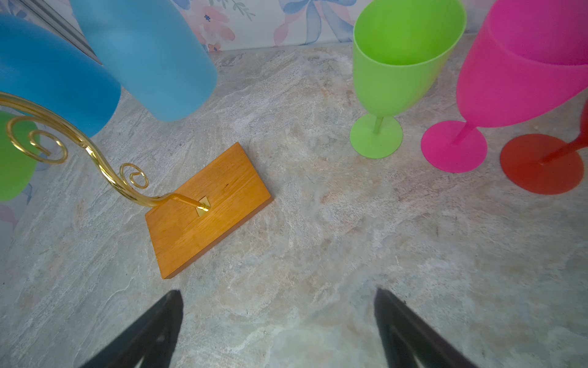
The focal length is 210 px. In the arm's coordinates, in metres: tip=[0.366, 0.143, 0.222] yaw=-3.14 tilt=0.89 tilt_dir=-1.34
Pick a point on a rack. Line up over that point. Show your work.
Rack: at (227, 190)
Where the gripper would land: (317, 283)
Gap right in the image ≈ -0.136 m
Gap up in the image ≈ 0.132 m
Image right, in the arm's axes = (cos(yaw), sin(yaw)) = (cos(-3.14), sin(-3.14)) = (-1.000, -0.002)
Image up, in the arm's axes = (-sin(yaw), cos(yaw)) = (0.002, -1.000)
Move = gap right * image right + gap up * image up = -0.136 * (-1.000, -0.002) + 0.132 * (0.002, -1.000) = (0.136, -0.132) m
Target = tip + move = (0.366, 0.143) + (0.136, -0.132) = (0.502, 0.011) m
Length of the move = sqrt(0.136^2 + (-0.132)^2) = 0.190 m
Lined up already (within 0.02 m)? 0.190 >= 0.02, so no
